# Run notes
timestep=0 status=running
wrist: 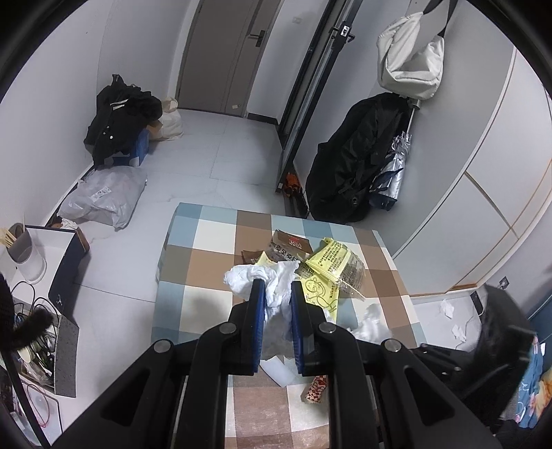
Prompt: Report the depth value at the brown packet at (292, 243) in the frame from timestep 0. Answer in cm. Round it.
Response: 33 centimeters

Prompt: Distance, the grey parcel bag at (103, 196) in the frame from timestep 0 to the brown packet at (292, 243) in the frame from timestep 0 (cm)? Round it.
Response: 81 centimeters

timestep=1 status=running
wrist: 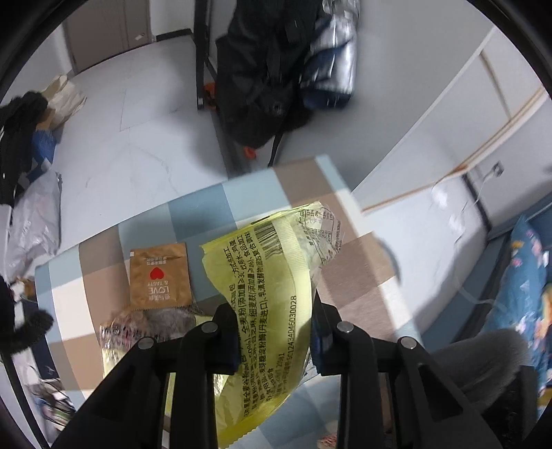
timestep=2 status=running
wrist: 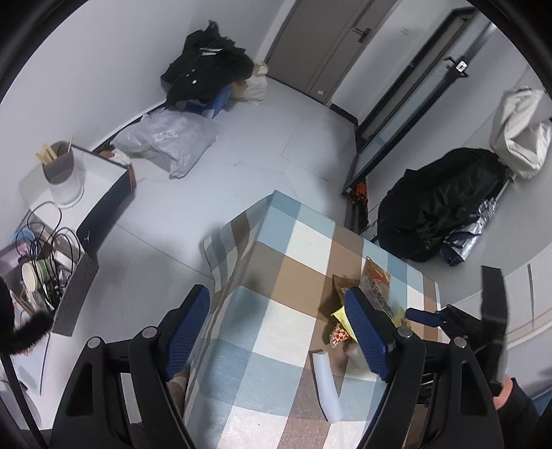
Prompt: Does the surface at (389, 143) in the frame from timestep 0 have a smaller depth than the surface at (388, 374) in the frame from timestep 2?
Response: No

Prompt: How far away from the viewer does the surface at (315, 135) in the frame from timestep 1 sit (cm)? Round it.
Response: 39 centimeters

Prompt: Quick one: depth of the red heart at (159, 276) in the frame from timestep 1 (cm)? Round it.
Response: 18 centimeters

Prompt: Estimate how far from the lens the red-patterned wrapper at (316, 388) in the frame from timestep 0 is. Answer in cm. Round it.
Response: 20 centimeters

